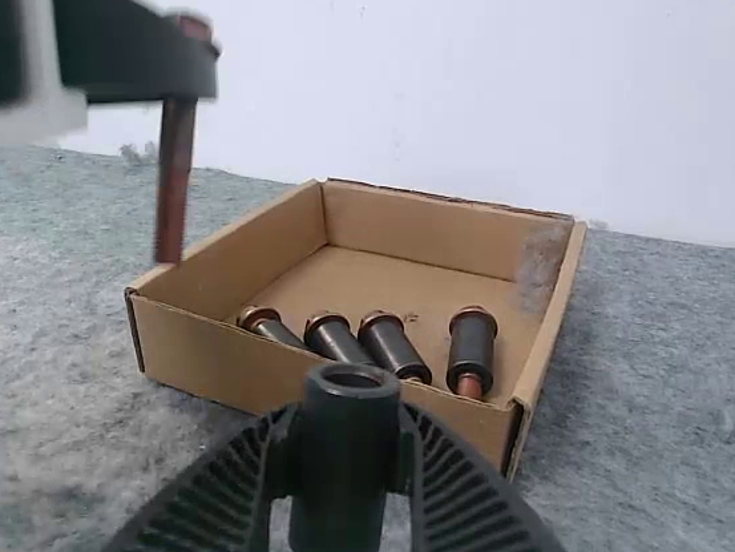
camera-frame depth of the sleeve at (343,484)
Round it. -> about 4 inches
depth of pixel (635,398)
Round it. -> about 9 inches
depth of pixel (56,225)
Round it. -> about 15 inches
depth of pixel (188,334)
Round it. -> about 8 inches
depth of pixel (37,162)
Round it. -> about 19 inches
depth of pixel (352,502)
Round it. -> about 4 inches
